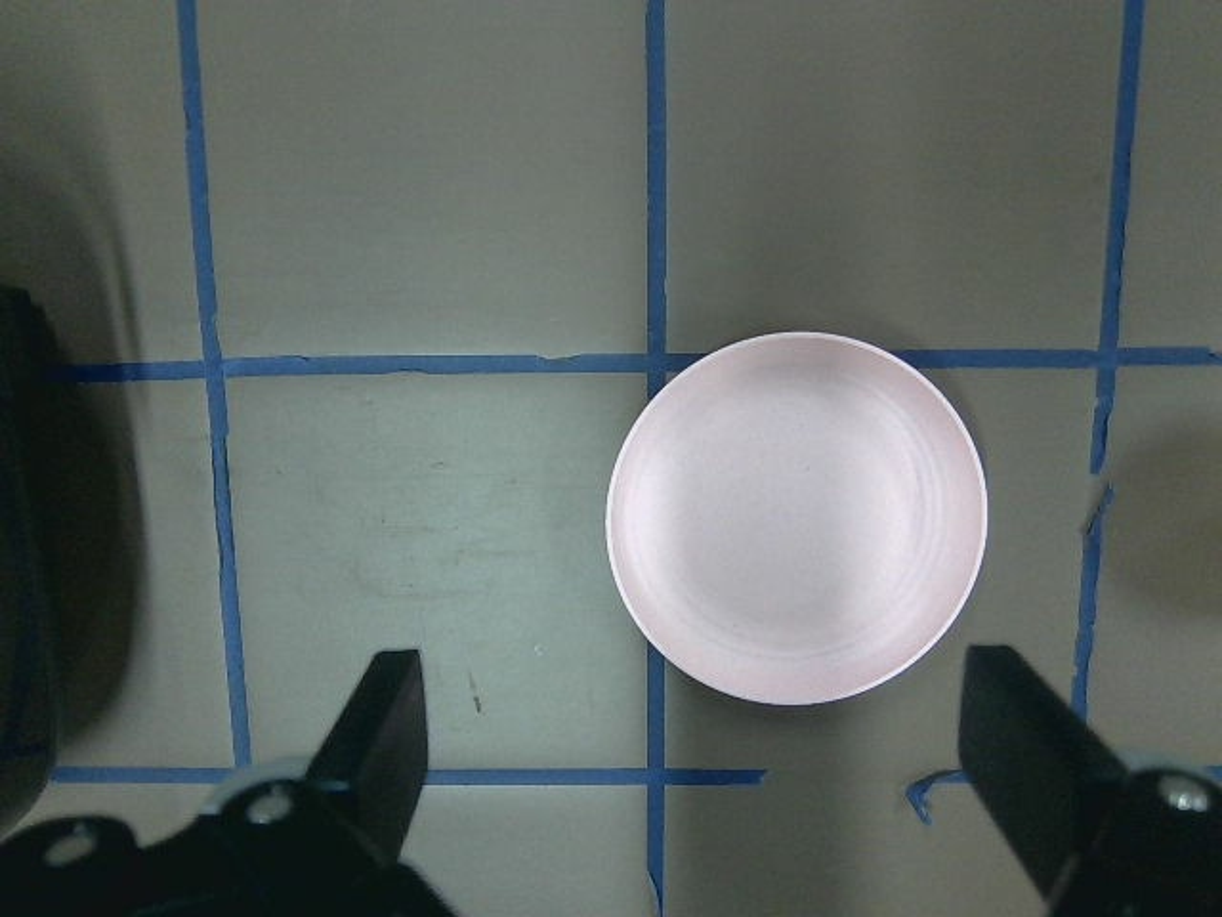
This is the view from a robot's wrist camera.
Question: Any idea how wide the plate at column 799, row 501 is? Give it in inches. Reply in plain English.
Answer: The plate at column 799, row 501 is roughly 7.7in across.

